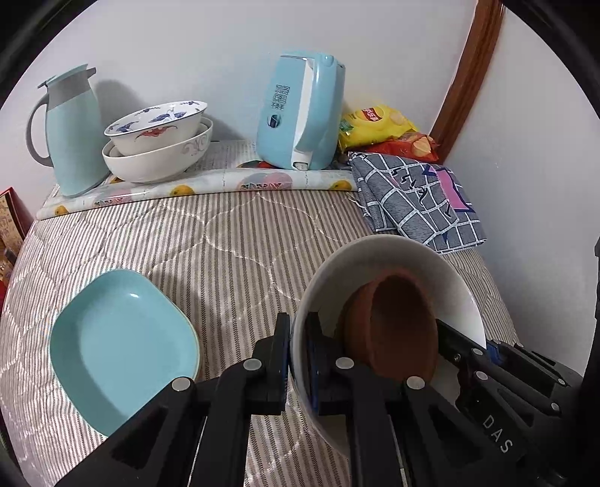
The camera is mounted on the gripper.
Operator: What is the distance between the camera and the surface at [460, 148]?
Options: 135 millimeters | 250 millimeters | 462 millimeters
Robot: 462 millimeters
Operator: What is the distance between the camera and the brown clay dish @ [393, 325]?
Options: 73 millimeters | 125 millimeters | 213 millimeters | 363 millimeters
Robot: 125 millimeters
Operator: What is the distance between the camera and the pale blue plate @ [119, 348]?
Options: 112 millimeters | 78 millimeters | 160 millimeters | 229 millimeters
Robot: 160 millimeters
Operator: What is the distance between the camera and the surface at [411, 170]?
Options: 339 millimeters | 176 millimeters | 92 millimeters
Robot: 339 millimeters
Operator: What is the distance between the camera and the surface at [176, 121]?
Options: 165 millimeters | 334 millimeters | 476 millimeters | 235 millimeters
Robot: 235 millimeters
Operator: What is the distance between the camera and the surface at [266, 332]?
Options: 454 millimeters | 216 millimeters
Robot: 216 millimeters
